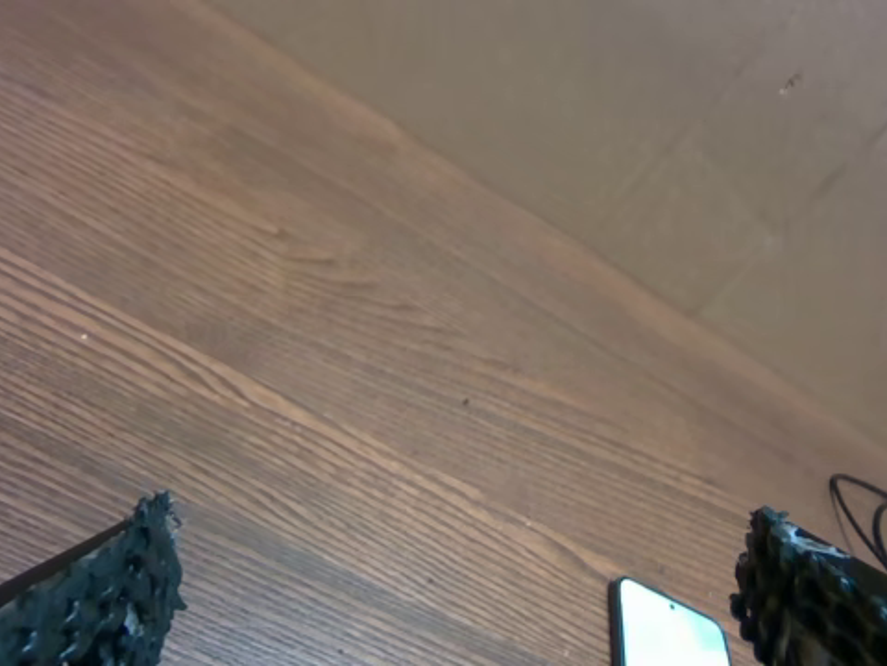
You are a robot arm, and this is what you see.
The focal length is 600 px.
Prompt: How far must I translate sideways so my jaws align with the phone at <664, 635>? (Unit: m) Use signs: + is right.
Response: 0.103

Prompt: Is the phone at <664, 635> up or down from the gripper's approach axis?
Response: down

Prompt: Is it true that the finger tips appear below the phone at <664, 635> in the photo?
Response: no

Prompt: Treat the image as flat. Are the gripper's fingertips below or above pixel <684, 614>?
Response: above

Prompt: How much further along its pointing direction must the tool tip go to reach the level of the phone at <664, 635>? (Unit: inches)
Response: 5.5

